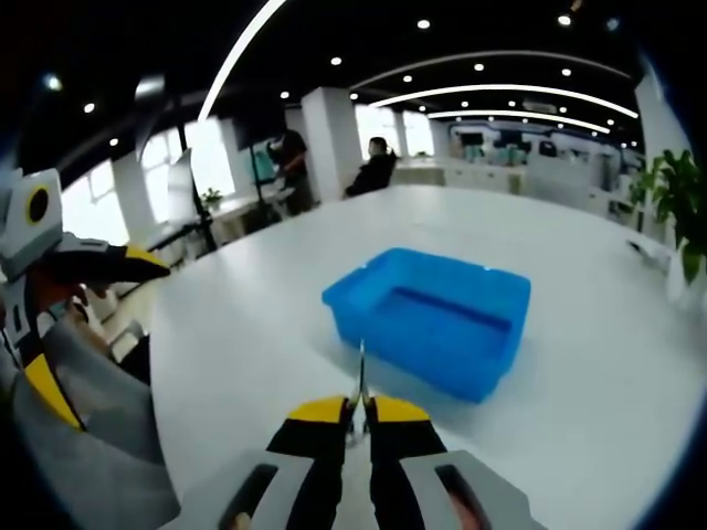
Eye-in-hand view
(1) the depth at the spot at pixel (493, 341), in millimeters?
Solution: 192
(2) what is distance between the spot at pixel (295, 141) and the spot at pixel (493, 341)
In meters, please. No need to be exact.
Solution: 2.68
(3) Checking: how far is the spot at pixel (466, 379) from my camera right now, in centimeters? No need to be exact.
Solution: 14
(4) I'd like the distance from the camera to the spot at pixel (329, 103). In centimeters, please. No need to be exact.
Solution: 316
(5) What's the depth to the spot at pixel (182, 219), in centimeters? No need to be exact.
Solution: 62
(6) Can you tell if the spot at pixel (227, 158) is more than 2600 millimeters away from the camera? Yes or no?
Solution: Yes.
